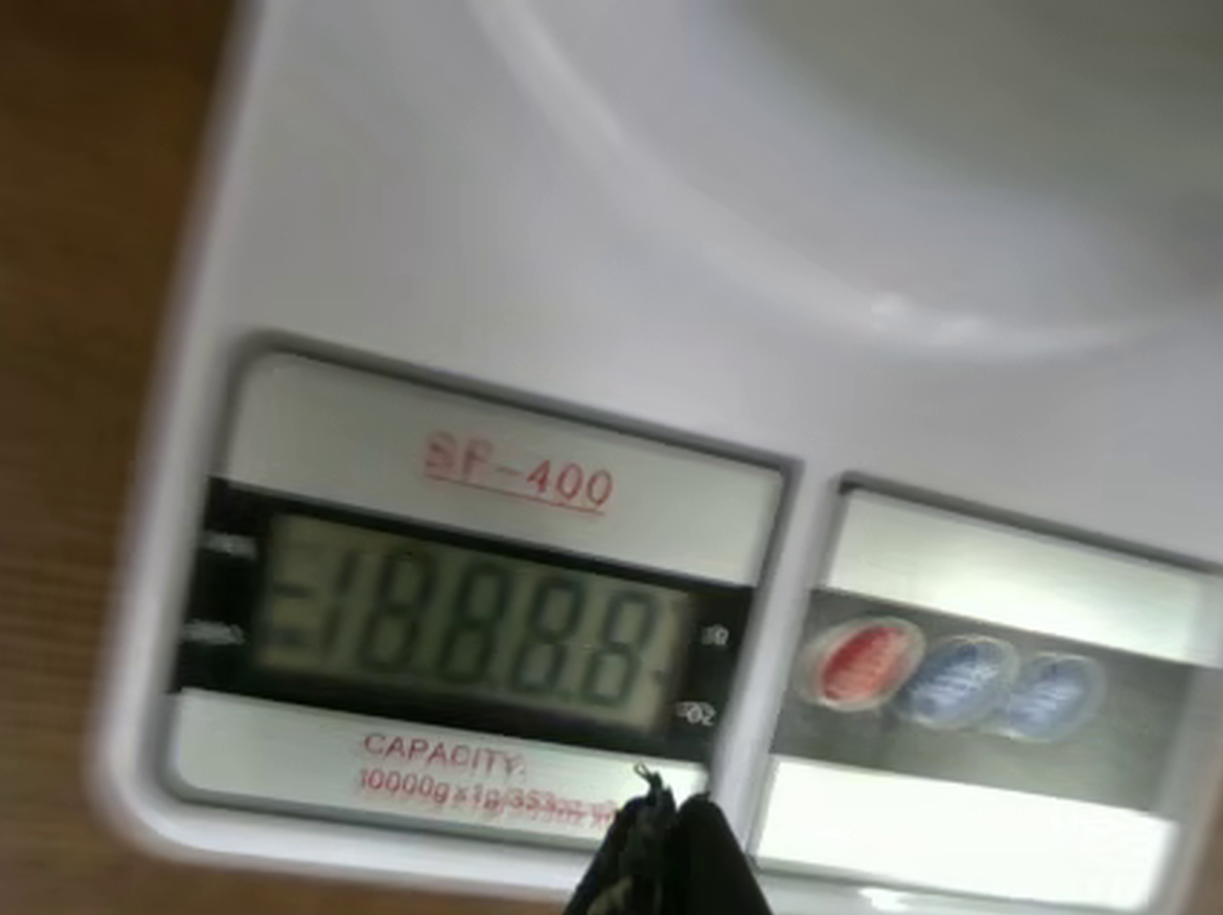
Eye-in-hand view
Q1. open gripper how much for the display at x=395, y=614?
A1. About 2 centimeters.

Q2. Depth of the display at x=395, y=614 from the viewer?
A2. About 11 centimeters.

